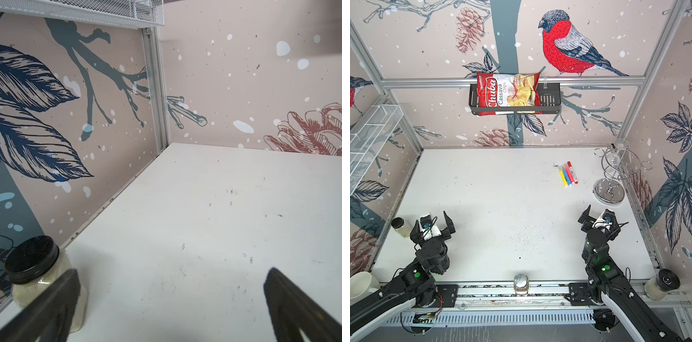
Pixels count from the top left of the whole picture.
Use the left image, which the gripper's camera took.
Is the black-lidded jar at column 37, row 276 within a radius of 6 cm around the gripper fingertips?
no
